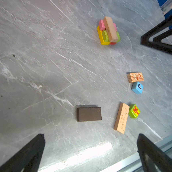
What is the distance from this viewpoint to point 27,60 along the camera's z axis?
0.226 metres

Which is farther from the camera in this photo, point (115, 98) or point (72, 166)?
point (115, 98)

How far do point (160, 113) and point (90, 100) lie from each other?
29.0cm

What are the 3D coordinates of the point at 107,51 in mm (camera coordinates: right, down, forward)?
(75, -111, 324)

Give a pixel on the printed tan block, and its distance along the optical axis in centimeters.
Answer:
(135, 77), 32.1 centimeters

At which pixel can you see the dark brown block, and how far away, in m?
[89,114], 0.233 m

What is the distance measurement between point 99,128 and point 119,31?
341 millimetres

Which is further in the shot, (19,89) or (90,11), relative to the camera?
(90,11)

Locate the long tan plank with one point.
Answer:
(121,118)

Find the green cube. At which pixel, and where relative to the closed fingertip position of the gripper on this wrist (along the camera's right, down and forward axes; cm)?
(134, 111), offset (13.9, 2.1, 18.4)

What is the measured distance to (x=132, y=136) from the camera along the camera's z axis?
0.917 feet

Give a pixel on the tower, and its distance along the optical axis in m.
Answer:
[108, 31], 0.290 m

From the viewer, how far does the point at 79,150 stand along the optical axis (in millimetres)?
220

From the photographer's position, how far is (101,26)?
0.997 feet

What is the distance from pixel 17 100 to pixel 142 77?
36.6 cm

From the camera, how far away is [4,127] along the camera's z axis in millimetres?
186

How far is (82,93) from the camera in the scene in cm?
25.5

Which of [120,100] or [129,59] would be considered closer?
[120,100]

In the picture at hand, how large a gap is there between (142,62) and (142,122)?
0.724 feet

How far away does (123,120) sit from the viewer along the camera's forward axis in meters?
0.263

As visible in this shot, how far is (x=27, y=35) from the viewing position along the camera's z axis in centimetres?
23.9

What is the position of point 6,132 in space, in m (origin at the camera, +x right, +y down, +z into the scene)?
(-0.142, 0.079, 0.185)

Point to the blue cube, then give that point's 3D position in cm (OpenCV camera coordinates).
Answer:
(137, 87), at (17.1, 0.6, 30.8)
